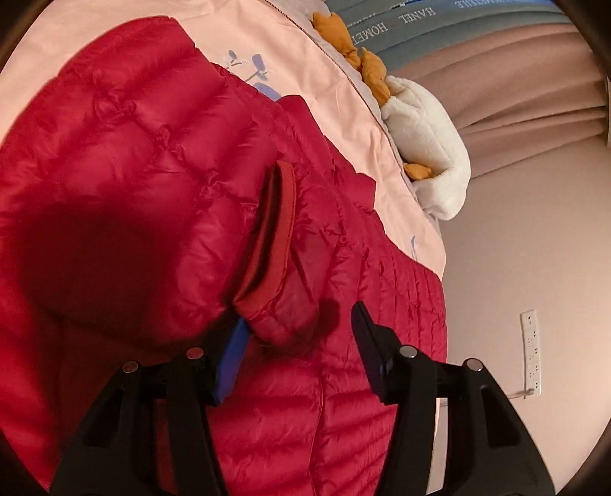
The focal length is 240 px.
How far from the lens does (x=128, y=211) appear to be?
0.076 m

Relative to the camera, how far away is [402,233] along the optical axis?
0.538 m

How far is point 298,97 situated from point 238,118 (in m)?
0.134

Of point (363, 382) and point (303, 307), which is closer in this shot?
point (303, 307)

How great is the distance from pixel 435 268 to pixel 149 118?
82.7 cm

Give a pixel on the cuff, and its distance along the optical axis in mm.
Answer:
[275,244], 116 mm

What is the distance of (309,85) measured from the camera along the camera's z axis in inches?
12.76

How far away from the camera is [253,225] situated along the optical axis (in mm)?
124

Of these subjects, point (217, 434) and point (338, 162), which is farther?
point (338, 162)

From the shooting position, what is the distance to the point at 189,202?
9.9 cm

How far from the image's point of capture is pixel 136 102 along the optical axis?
7.3 centimetres

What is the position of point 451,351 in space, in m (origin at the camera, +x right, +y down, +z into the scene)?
(0.708, 0.494, 0.879)

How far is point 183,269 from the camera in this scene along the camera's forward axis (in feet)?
0.305

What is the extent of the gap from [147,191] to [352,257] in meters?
0.138

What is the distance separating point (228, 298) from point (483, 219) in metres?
1.453

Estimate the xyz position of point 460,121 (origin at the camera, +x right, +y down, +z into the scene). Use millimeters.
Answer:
(857, -685, 931)

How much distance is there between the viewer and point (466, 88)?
0.758m

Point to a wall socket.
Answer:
(531,351)

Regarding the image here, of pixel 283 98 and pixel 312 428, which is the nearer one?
pixel 312 428
